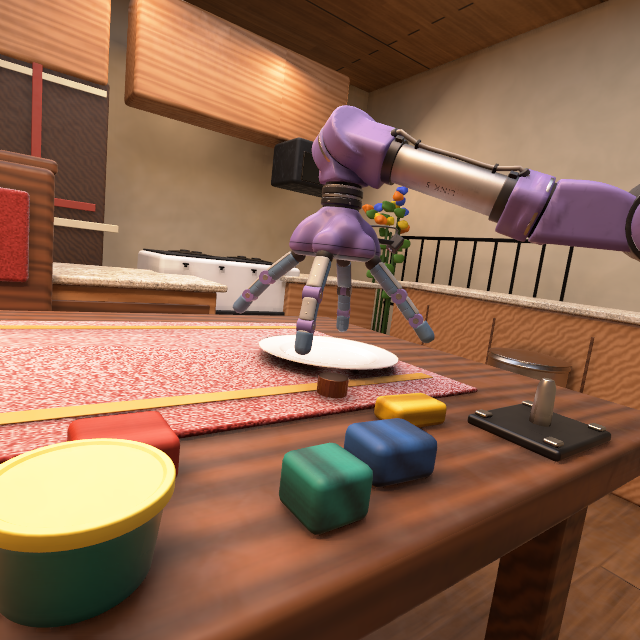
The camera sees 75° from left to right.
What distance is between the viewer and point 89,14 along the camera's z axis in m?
2.53

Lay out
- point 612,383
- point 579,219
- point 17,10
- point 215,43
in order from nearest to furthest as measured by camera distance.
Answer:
1. point 579,219
2. point 612,383
3. point 17,10
4. point 215,43

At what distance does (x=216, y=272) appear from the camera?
2.65 meters

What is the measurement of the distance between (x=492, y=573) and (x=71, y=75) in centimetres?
338.2

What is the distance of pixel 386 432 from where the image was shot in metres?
0.39

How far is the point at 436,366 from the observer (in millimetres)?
875

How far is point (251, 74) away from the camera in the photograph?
124.59 inches

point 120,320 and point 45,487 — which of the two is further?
point 120,320

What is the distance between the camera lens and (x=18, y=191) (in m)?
1.52

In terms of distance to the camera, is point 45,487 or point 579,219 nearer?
point 45,487

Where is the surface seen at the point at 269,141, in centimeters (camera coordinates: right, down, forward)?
(-42.9, -151.7, 350.6)

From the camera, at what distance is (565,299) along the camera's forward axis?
310.0cm

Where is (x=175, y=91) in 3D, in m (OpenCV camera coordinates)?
(-1.009, -1.596, 2.882)

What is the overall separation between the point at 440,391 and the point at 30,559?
0.57 meters

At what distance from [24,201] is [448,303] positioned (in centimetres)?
238.7

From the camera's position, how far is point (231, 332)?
935 mm

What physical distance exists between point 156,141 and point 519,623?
4.07 meters

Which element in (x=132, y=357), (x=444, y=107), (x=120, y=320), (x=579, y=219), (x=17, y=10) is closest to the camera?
(x=579, y=219)

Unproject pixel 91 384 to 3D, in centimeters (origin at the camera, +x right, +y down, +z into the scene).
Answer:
(-28.2, 8.0, 51.0)

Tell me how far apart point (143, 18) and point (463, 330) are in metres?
2.93

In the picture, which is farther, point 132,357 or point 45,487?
point 132,357

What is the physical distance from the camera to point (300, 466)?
304 mm

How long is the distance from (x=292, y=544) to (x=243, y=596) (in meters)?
0.05
